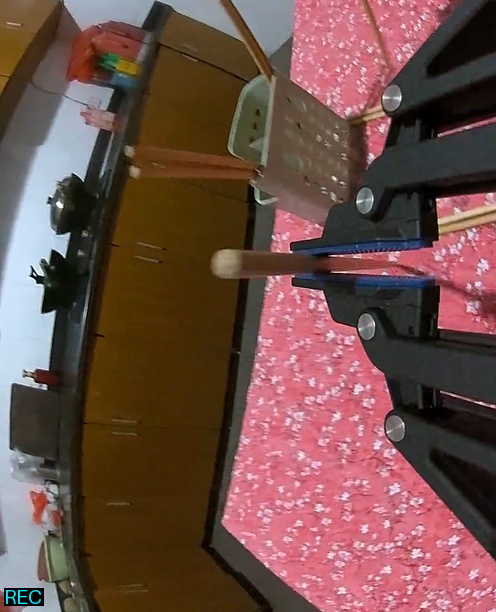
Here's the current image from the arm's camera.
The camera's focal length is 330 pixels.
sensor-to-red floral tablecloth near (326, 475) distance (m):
0.3
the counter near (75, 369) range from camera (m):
1.2
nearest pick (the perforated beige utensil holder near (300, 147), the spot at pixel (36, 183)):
perforated beige utensil holder near (300, 147)
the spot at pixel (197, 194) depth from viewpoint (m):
1.5
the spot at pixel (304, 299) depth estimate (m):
0.4
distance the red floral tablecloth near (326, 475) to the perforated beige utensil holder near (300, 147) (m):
0.3
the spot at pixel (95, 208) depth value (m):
1.4
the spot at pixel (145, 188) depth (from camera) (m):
1.3
